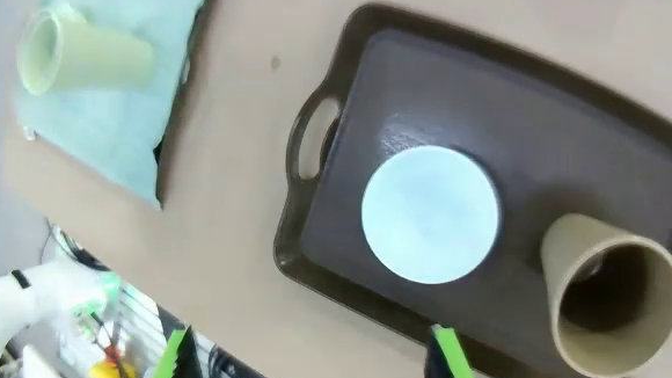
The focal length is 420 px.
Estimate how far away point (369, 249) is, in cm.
41.8
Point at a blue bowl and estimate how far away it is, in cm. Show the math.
Location: (430, 213)
Opposite edges: (431, 145), (431, 283)
Apparent span = 283 - 145 = 138 px
Real span ~ 11.4 cm
Distance = focal length * real span / apparent span = 420 * 11.4 / 138 = 34.7 cm
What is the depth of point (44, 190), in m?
0.655
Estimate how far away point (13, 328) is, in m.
0.639
